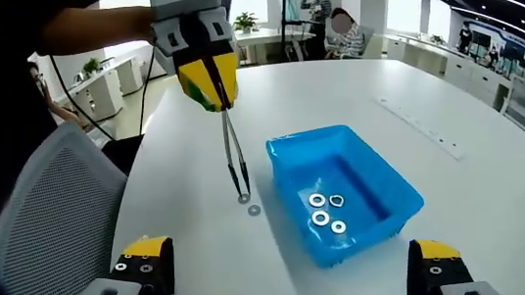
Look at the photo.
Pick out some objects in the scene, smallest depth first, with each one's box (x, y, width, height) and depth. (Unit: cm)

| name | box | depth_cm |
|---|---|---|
| metal washer | [331, 221, 16, 13] | 21.5 |
| metal washer | [311, 211, 19, 15] | 21.8 |
| metal washer | [329, 194, 15, 14] | 24.7 |
| metal washer | [309, 193, 17, 15] | 24.8 |
| blue plastic tray | [266, 125, 158, 142] | 25.9 |
| white power strip | [378, 98, 85, 63] | 33.8 |
| white desk | [234, 28, 79, 36] | 201.6 |
| green potted plant | [234, 12, 23, 21] | 266.5 |
| white cabinet | [116, 58, 27, 37] | 274.4 |

